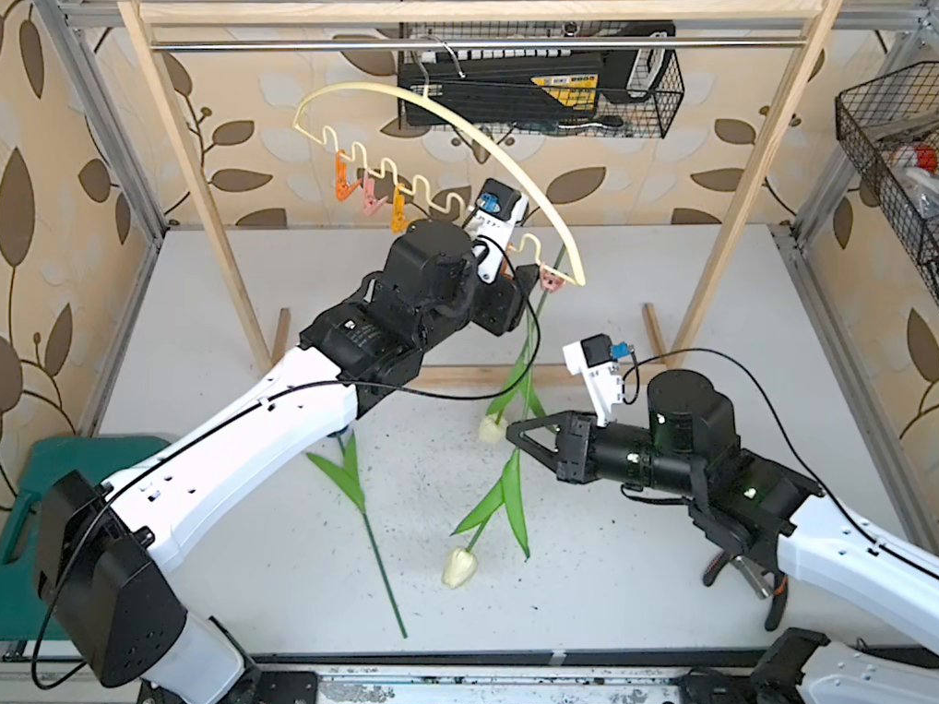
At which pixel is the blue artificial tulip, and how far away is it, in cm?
(346, 471), 92.5 cm
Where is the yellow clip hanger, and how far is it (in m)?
(350, 161), 0.796 m
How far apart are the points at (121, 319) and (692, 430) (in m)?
0.965
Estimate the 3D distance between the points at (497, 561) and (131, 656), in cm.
51.8
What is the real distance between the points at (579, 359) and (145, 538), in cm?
43.5
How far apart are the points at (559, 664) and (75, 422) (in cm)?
76.8
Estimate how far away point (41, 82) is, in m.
0.938
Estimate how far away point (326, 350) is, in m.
0.538
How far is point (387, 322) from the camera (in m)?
0.575
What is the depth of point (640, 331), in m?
1.086
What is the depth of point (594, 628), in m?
0.813
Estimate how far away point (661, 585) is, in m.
0.843
